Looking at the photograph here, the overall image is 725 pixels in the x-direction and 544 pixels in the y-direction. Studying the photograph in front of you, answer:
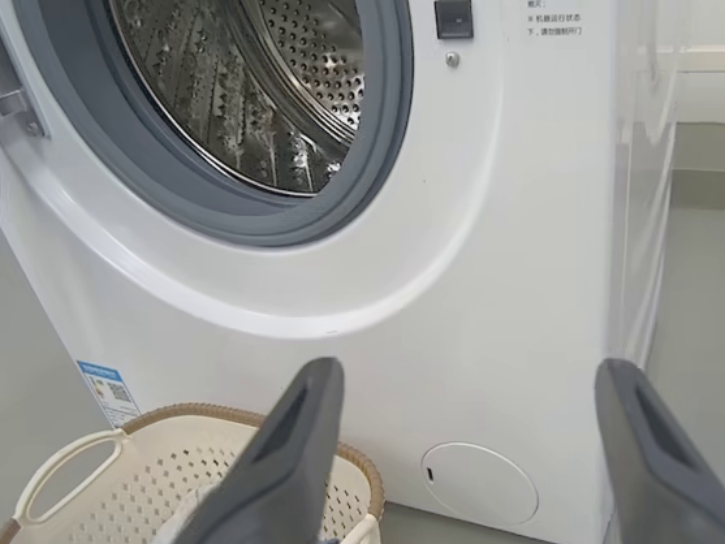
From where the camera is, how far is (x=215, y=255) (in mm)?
563

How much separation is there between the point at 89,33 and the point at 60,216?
0.523 feet

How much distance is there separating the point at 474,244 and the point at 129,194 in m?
0.313

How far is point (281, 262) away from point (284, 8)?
15.11 inches

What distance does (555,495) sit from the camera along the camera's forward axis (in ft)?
1.647

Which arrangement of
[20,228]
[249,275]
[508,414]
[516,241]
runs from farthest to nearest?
1. [20,228]
2. [249,275]
3. [508,414]
4. [516,241]

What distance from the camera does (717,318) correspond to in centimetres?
79.0

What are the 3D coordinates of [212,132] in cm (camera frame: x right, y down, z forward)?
(-14.4, -13.5, 64.9)

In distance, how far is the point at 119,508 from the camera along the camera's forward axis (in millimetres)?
602

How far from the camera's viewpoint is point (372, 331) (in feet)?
1.625

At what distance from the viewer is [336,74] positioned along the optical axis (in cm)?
77.9

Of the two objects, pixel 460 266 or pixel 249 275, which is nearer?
pixel 460 266

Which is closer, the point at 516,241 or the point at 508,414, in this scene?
the point at 516,241

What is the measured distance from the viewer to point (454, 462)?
536 millimetres

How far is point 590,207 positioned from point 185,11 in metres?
0.526

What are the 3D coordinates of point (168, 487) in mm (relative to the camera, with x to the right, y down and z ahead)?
(-181, 203, 635)

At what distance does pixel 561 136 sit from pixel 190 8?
20.11 inches

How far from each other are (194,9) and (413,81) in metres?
0.420

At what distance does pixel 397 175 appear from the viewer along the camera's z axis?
1.414 ft

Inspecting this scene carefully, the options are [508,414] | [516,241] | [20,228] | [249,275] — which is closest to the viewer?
[516,241]

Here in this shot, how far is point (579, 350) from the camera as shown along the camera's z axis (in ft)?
1.354

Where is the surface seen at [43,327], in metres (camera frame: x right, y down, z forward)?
(-0.502, 0.088, 1.090)

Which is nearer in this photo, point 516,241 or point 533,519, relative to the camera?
point 516,241
